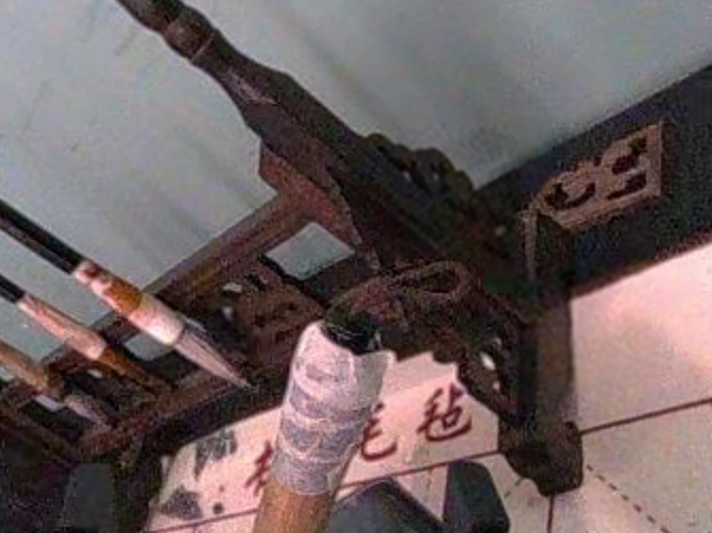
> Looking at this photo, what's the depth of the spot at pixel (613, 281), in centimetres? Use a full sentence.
Seen from the camera, the spot at pixel (613, 281) lies at a depth of 29.2 cm.
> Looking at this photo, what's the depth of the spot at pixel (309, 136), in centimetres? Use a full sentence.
Seen from the camera, the spot at pixel (309, 136) lies at a depth of 23.0 cm.
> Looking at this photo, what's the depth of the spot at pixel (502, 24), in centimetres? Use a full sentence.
Seen from the camera, the spot at pixel (502, 24) lies at a depth of 32.9 cm.
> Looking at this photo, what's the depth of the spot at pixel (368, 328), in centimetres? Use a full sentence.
Seen from the camera, the spot at pixel (368, 328) lies at a depth of 13.1 cm.
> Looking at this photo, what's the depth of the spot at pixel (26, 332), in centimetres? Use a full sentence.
Seen from the camera, the spot at pixel (26, 332) lies at a depth of 58.7 cm.
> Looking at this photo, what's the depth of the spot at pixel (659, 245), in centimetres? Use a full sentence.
Seen from the camera, the spot at pixel (659, 245) lies at a depth of 28.9 cm.
